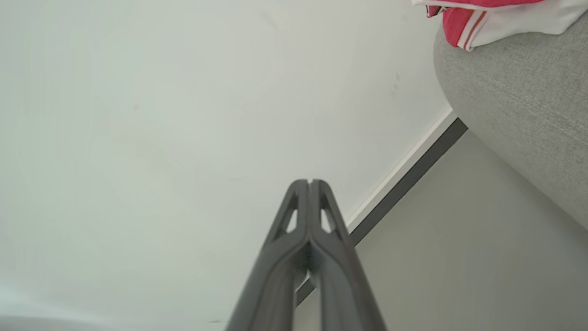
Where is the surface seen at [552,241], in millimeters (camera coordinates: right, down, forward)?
(392, 115, 464)

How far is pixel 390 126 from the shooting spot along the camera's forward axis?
691mm

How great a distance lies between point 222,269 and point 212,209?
193mm

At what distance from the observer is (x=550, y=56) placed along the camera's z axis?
0.700 feet

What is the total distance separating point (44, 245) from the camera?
0.796 m

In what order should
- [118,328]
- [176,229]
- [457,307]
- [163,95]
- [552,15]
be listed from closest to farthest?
[552,15] → [457,307] → [163,95] → [176,229] → [118,328]

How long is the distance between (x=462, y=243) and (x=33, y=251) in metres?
0.978

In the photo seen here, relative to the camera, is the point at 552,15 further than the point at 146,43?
No

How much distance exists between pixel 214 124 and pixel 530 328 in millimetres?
637

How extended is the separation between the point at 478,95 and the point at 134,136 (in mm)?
624

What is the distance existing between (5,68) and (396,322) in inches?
34.96

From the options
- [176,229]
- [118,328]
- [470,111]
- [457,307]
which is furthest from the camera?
[118,328]

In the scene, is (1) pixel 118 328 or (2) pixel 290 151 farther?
(1) pixel 118 328

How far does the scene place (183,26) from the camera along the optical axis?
22.80 inches

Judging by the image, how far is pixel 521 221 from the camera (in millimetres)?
518

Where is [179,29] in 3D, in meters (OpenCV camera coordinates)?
(-0.202, -0.239, 0.581)

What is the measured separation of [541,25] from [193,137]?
602 millimetres

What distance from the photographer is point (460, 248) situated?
59.9cm

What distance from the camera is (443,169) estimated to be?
2.406 feet

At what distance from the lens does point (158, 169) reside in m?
0.712

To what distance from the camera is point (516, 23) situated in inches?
9.58

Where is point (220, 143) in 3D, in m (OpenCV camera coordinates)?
(-0.155, -0.046, 0.689)

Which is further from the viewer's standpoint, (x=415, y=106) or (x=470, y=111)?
(x=415, y=106)
